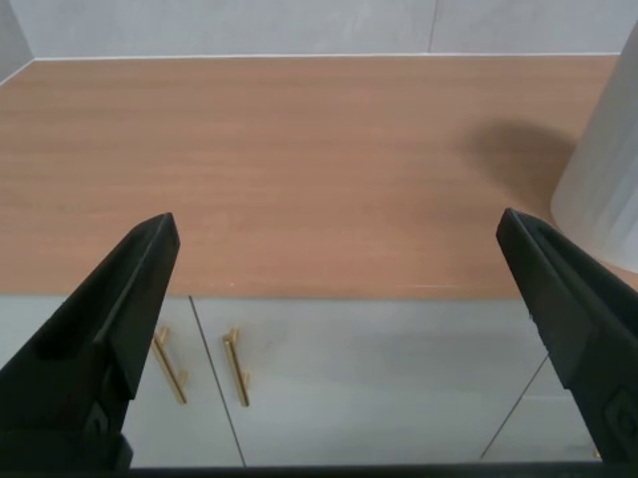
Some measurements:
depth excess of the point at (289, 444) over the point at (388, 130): 12.5 cm.
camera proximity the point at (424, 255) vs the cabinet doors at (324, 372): The point at (424, 255).
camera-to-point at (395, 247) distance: 44.8 cm.
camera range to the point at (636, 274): 42.3 cm.
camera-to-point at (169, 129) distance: 63.4 cm.
